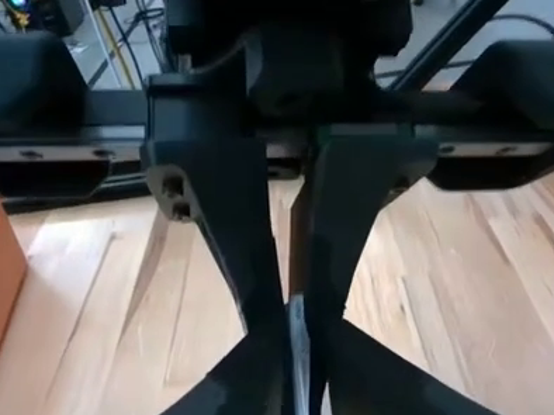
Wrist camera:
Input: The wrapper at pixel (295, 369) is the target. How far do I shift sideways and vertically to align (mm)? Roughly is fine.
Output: 2 mm to the left and 10 mm down should do it.
